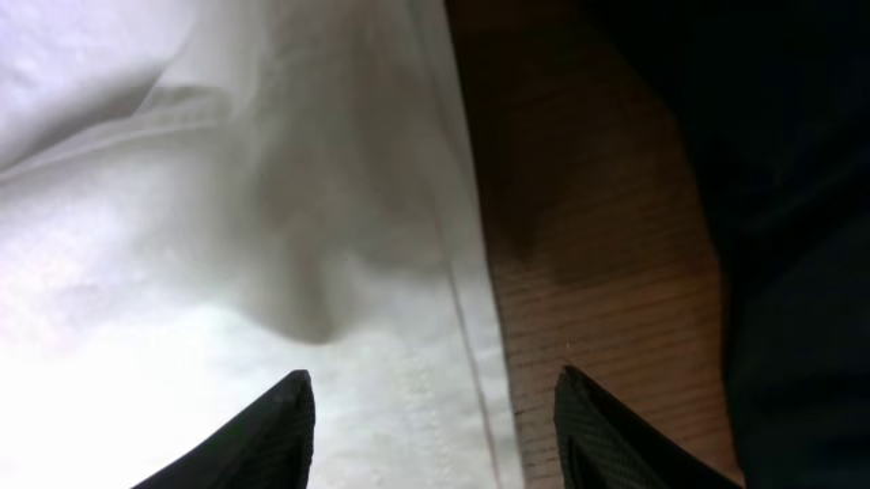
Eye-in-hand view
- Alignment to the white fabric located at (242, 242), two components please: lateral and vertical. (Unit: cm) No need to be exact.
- Left: 5cm, up: 2cm
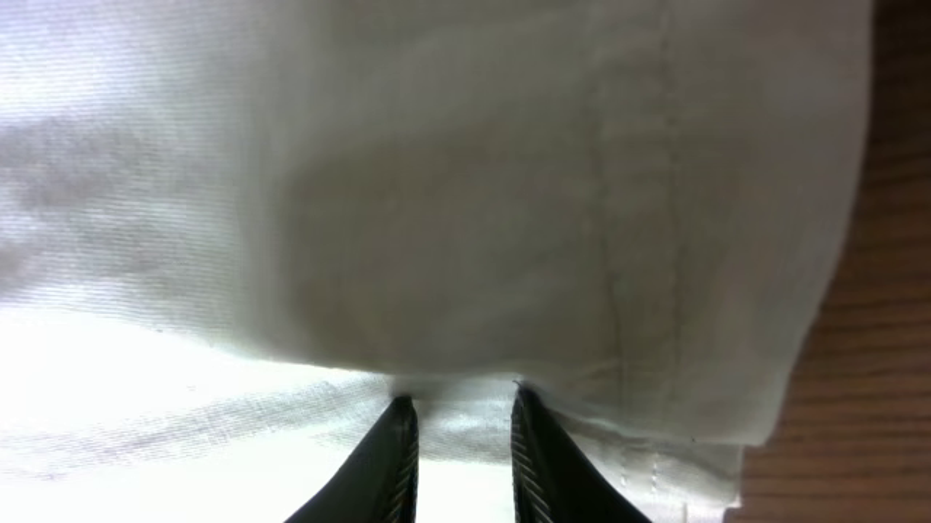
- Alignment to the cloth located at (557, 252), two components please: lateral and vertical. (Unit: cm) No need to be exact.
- Right: 1cm, up: 4cm
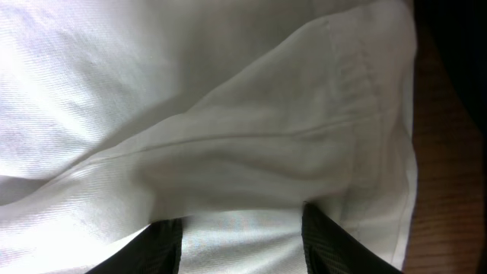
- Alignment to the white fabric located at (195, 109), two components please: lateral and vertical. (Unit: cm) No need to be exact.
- Left: 1cm, up: 5cm
